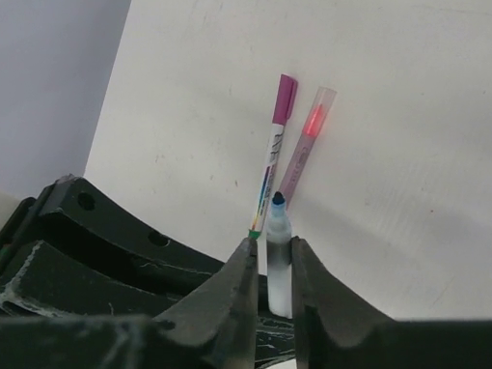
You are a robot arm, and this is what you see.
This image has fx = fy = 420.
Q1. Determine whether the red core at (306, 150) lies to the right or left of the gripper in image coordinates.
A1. right

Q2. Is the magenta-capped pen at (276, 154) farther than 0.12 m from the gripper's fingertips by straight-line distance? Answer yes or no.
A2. yes

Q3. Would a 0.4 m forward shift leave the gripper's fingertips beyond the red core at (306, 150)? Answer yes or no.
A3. yes

